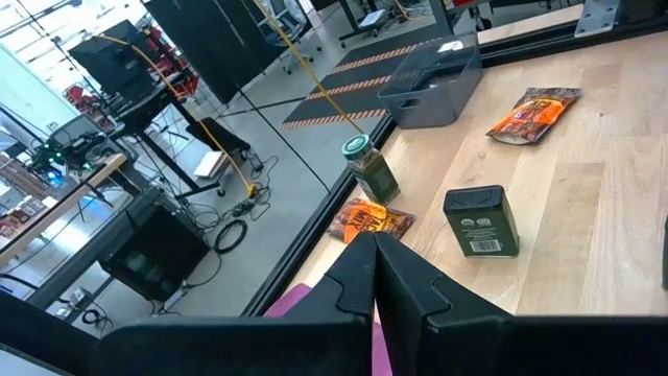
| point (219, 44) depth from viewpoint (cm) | 509.6 |
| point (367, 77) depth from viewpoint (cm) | 343.6 |
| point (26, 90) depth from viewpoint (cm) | 339.7 |
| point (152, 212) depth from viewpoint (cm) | 225.0 |
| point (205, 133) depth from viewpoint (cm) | 315.4 |
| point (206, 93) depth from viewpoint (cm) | 520.1 |
